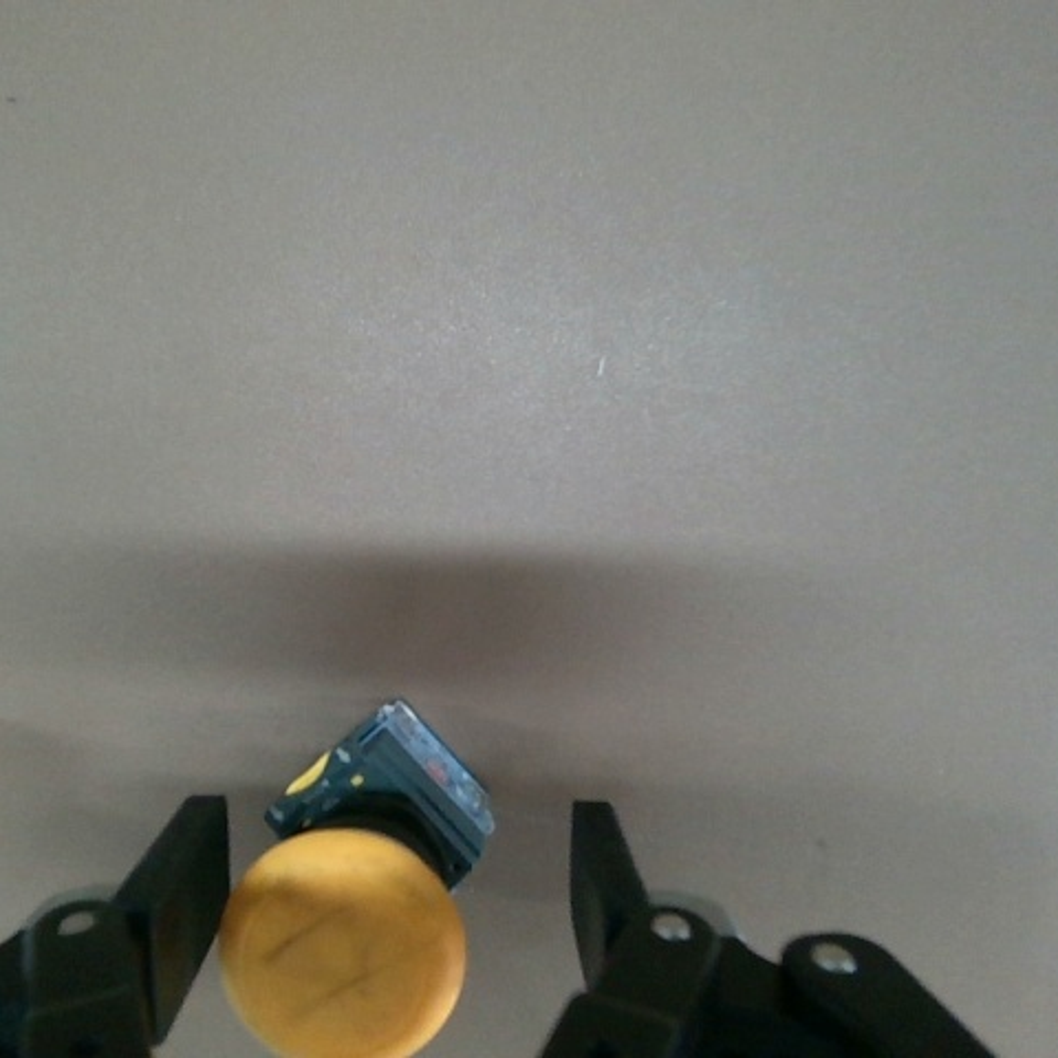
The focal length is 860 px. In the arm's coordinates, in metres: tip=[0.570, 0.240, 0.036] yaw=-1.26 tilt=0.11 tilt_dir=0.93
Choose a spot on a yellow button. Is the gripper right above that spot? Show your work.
Yellow button: pixel (340, 926)
Going straight down, the gripper lands at: (405, 842)
Gap right in the image ≈ -0.006 m
Gap up in the image ≈ 0.002 m
Image right, in the arm's axes = (cos(yaw), sin(yaw)) = (cos(-1.26), sin(-1.26)) = (0.306, -0.952)
Image up, in the arm's axes = (-sin(yaw), cos(yaw)) = (0.952, 0.306)
Move = gap right * image right + gap up * image up = -0.006 * (0.306, -0.952) + 0.002 * (0.952, 0.306) = (0.000, 0.006) m
New position = tip + move = (0.570, 0.240) + (0.000, 0.006) = (0.570, 0.246) m
Length of the move = sqrt(0.000^2 + 0.006^2) = 0.006 m
Lined up (within 0.02 m)? 0.006 < 0.02, so yes
